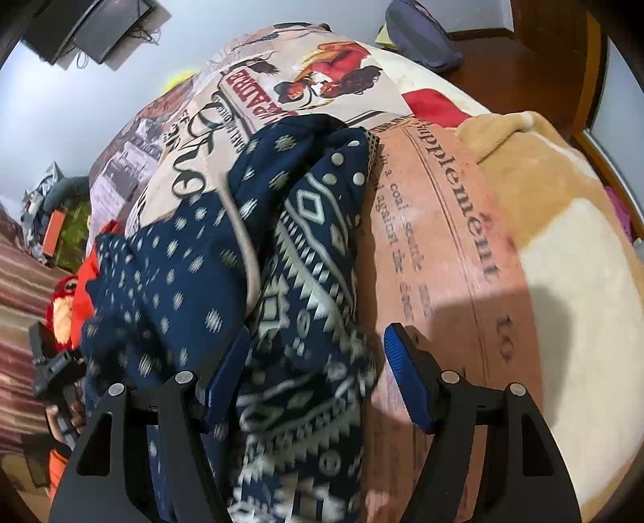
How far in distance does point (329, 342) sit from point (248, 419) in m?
0.06

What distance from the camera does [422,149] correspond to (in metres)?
0.15

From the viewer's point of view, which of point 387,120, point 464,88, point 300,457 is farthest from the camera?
point 464,88

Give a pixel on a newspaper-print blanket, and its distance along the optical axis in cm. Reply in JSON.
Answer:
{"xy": [442, 225], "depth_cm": 12.9}

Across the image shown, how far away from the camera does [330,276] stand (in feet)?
0.38

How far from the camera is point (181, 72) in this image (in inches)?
32.57

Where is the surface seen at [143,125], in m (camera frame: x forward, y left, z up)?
(0.444, 0.435, 0.357)

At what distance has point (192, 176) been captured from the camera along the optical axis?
0.787 feet

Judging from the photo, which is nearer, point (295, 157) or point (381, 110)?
point (295, 157)

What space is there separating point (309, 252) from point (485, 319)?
9.7cm

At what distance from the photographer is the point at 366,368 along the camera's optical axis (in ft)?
0.38

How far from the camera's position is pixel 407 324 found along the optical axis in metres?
0.13

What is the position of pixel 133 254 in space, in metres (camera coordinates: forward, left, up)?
(0.206, 0.187, 0.012)

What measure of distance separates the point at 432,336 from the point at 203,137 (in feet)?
1.04

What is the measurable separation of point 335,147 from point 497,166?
11.0 cm

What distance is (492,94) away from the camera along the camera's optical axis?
2.192 ft

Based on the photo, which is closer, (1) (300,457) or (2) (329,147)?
(1) (300,457)

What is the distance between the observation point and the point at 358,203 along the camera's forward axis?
0.481ft
